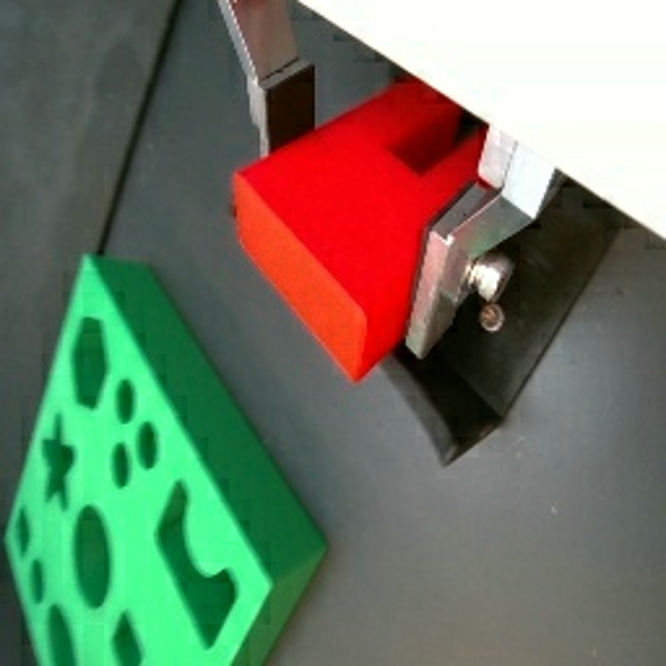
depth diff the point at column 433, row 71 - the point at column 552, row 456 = -9.3 cm
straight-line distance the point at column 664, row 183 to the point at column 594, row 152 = 1.0 cm
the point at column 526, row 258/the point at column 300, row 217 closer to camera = the point at column 300, row 217
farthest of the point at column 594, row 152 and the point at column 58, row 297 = the point at column 58, row 297
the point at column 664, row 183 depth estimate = 5.9 cm
